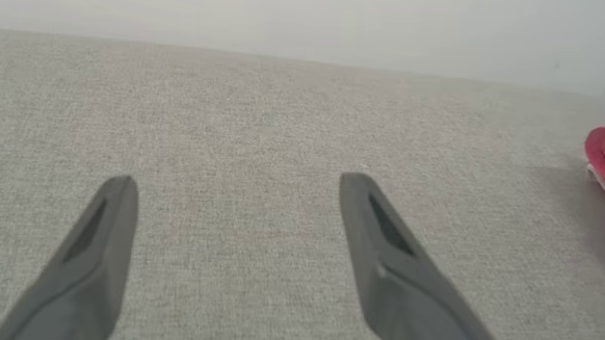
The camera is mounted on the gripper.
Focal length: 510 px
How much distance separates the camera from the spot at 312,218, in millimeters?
273
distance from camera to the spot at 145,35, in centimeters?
61.3
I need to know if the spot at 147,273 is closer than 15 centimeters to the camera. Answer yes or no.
No
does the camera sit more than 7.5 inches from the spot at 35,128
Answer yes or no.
Yes
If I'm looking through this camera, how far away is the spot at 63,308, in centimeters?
7.4
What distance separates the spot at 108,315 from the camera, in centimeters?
8.3
